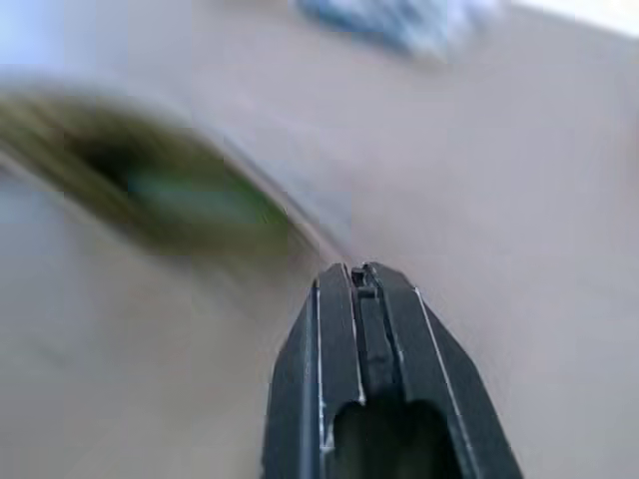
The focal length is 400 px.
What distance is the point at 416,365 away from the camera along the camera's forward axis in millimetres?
61

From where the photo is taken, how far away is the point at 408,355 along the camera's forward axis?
63 millimetres

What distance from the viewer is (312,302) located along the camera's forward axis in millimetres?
75

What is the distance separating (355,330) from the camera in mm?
67

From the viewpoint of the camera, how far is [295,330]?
72 millimetres

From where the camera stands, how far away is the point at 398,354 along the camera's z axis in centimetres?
6.3

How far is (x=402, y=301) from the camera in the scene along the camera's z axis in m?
0.073

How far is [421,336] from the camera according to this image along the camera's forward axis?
0.066 meters
